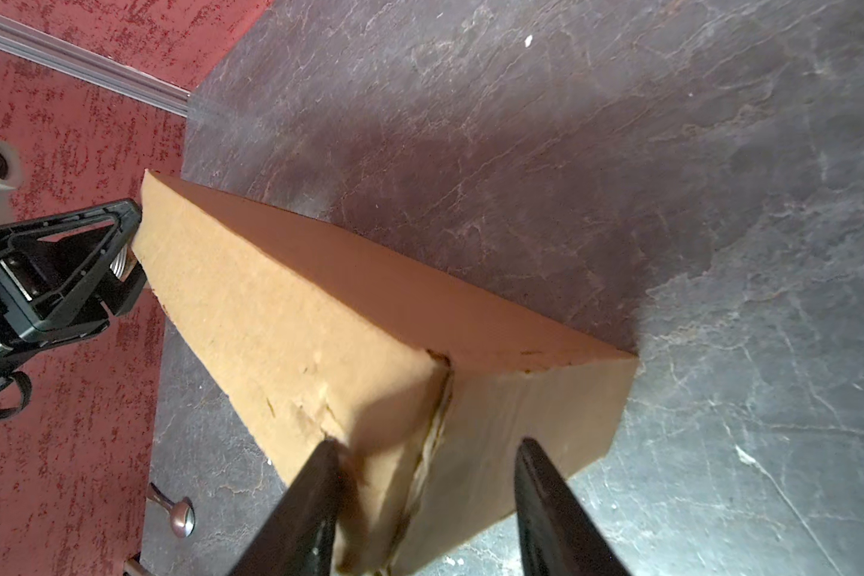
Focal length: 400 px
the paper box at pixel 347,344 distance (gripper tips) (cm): 3.0
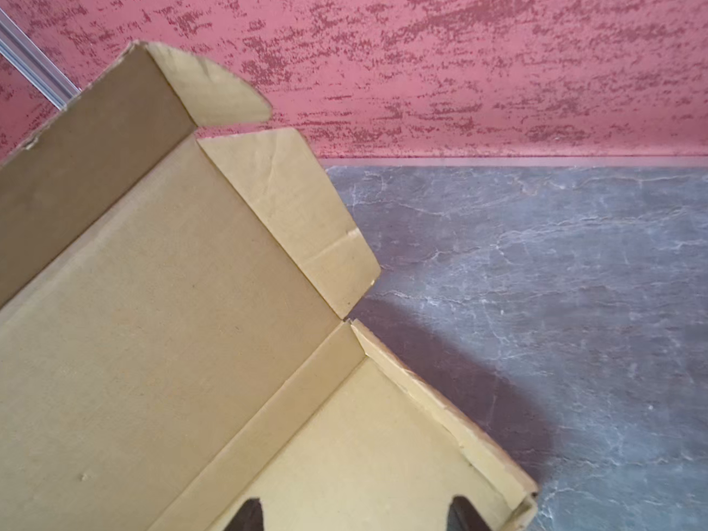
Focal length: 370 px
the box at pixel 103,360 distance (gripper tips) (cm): 16.0
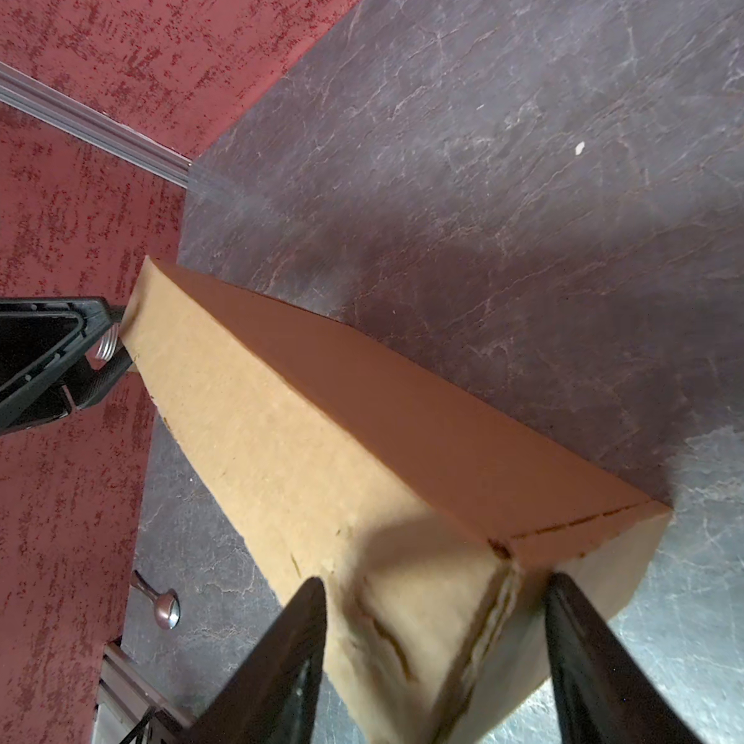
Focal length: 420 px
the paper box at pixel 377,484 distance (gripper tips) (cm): 2.6
